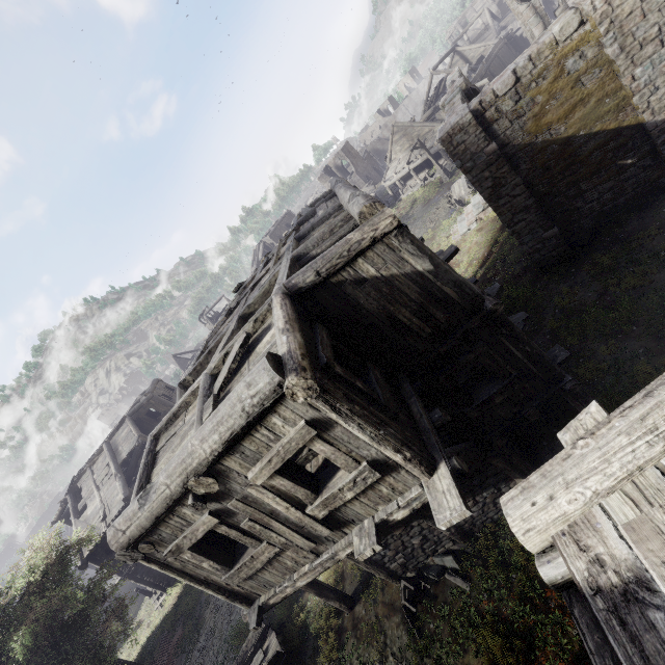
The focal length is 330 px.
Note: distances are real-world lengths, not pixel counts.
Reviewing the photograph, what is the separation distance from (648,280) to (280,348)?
11867mm

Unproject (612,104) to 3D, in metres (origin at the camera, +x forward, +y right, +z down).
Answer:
(10.42, 8.78, -7.15)

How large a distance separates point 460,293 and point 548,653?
23.4 ft

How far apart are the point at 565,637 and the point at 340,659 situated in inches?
271

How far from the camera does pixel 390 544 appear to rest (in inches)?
363

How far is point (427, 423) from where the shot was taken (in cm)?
557

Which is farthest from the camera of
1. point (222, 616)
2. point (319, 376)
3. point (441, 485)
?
point (222, 616)

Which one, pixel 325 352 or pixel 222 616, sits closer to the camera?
pixel 325 352

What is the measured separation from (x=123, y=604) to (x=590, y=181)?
2642 cm

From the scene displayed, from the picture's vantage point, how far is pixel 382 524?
209 inches

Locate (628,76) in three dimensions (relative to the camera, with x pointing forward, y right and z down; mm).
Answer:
(9703, 8627, -7474)

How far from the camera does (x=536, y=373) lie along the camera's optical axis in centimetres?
722

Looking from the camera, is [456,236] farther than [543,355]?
Yes

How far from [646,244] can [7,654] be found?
29.2 m

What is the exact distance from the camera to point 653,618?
1.74 metres

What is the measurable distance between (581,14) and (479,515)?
555 inches

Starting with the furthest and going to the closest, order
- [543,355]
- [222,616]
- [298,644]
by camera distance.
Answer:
[222,616] > [298,644] > [543,355]

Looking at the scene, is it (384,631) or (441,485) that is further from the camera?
(384,631)

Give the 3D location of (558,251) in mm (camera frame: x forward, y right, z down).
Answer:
(13820, 9393, -3347)

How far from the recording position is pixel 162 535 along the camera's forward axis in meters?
5.48

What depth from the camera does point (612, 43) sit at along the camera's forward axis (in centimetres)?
931

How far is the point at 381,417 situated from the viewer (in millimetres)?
5023

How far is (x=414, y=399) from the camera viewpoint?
6152mm
